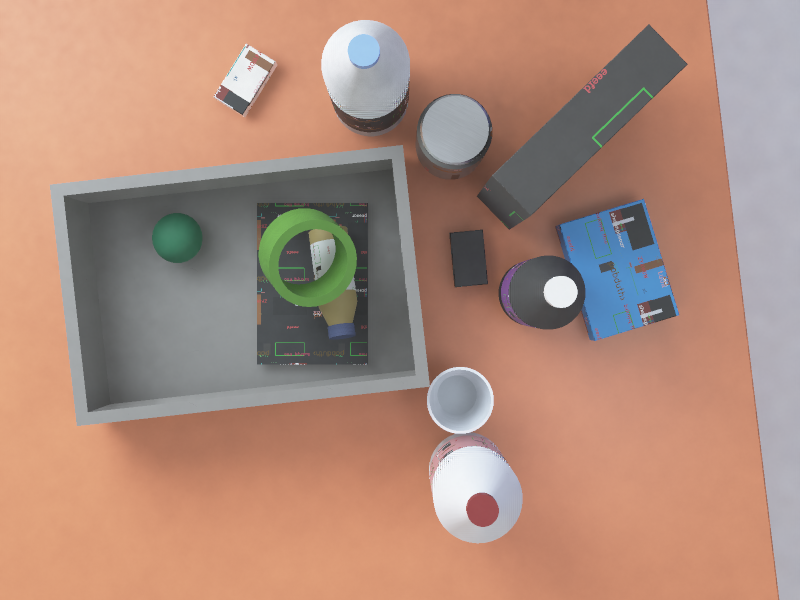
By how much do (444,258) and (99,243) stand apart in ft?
1.307

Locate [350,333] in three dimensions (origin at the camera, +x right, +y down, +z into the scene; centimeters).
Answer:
(-5.5, 3.7, 154.3)

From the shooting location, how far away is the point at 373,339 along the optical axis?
63.26 inches

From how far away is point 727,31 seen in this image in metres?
2.455

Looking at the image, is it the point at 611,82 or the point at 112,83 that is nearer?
the point at 611,82

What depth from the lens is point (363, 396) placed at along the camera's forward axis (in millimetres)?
1610

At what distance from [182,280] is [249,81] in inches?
9.47

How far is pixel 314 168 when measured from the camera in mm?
1500

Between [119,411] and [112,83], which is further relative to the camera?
[112,83]

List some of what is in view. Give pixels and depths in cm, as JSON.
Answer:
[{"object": "bottle", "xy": [474, 488], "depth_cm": 132.8}, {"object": "box", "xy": [245, 80], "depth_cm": 158.4}]

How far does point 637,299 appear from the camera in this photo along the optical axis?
1.566 metres

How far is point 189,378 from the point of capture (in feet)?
5.272

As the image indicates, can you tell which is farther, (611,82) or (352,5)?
(352,5)

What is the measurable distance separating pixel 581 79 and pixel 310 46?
0.315 metres

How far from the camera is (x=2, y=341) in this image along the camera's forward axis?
1.610m

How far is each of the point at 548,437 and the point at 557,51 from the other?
0.446m

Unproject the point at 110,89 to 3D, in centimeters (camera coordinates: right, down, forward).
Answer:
(-33.4, -24.3, 161.0)

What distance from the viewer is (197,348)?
1.607 meters
